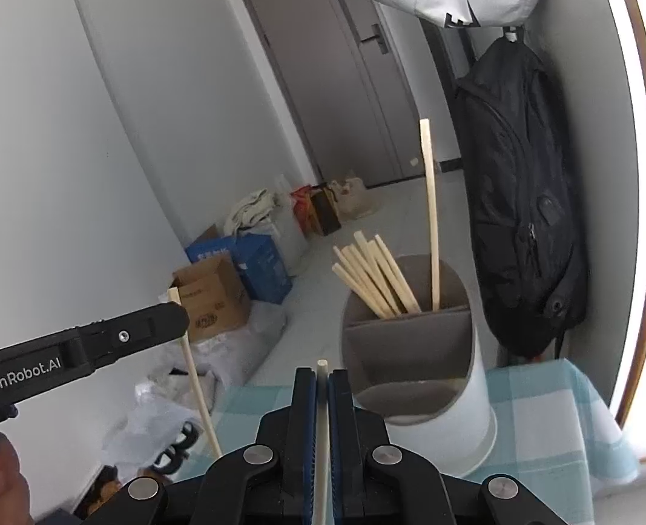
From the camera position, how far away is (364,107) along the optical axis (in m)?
2.354

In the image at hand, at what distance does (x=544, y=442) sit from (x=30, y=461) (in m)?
1.177

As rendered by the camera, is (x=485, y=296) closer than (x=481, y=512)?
No

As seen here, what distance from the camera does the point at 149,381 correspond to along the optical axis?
1.098m

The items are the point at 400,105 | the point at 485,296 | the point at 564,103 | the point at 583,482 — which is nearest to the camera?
the point at 583,482

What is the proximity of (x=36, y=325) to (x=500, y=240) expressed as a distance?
44.95 inches

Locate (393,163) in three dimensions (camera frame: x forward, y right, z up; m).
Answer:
(2.511, 0.487, 0.693)

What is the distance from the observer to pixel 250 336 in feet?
4.039

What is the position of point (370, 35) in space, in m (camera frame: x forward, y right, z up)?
(2.072, 0.305, 1.463)

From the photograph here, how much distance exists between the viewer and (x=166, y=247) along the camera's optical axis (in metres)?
1.372

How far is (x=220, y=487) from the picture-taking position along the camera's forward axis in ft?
0.210

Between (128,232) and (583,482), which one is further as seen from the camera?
(128,232)

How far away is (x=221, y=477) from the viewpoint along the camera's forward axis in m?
0.067

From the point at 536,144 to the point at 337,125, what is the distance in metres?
2.264

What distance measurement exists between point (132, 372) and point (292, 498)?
1267 mm

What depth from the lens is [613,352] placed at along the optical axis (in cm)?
33.9

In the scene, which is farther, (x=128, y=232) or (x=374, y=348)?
(x=128, y=232)

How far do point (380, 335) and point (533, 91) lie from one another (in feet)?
1.124

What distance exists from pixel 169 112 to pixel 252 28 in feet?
3.846

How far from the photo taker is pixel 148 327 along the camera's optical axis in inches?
6.12

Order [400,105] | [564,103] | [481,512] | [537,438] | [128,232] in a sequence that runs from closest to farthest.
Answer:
[481,512] → [537,438] → [564,103] → [128,232] → [400,105]

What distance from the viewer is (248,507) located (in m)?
0.063

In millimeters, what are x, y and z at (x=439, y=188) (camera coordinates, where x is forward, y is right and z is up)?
(2126, 694, 445)
